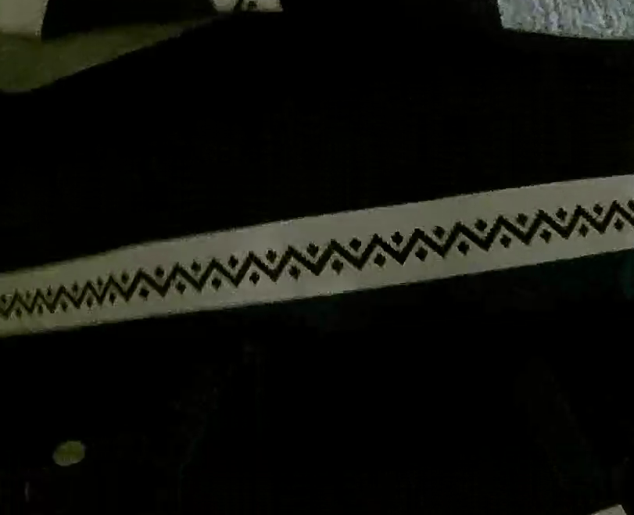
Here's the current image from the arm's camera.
Say the depth of pixel (268, 223).
11.7 cm
Estimate depth: pixel (460, 253).
11.0 cm
Check whether the distance from the camera to pixel (32, 268) is below 20 cm. Reply YES or NO.
YES
